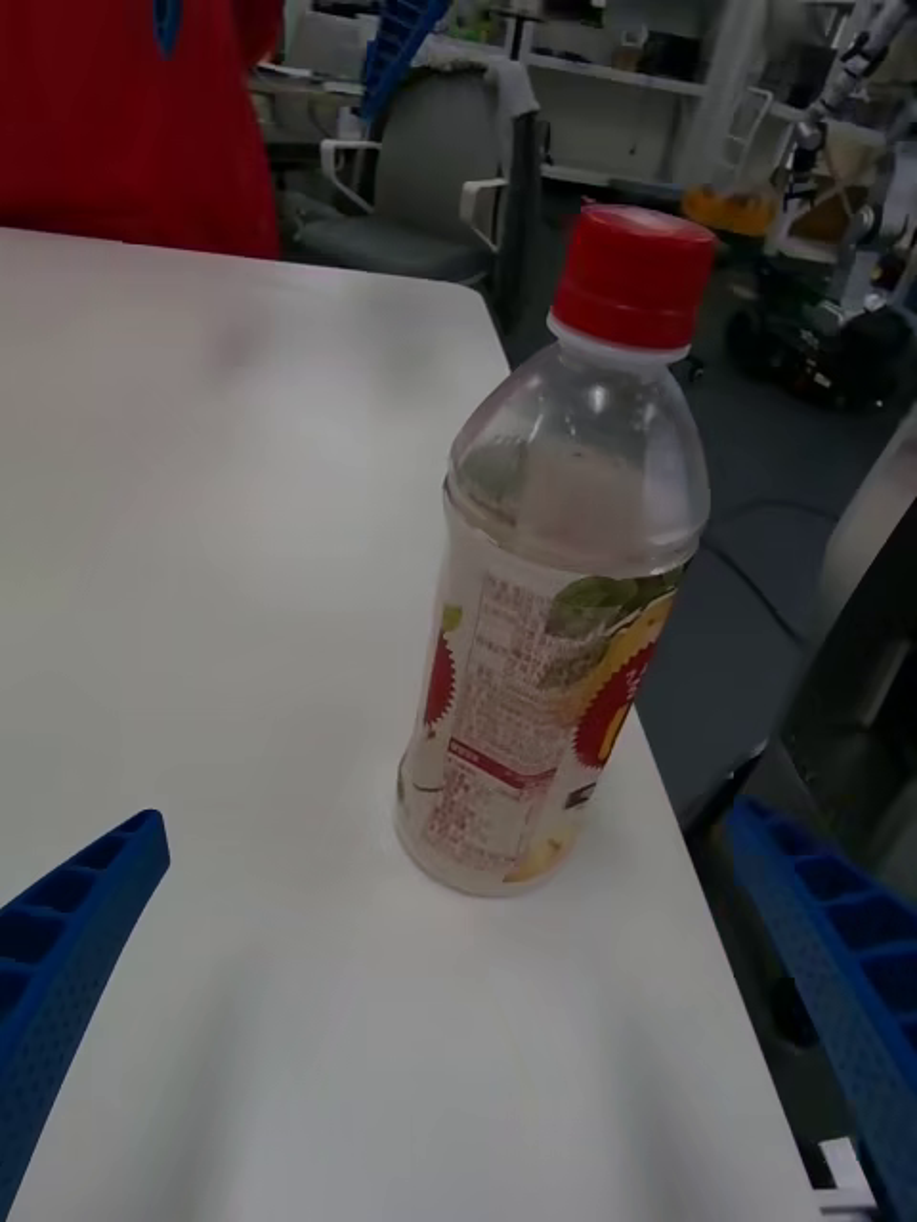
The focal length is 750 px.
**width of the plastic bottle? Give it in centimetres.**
6

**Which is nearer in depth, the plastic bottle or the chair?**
plastic bottle

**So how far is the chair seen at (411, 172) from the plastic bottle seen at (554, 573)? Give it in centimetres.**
291

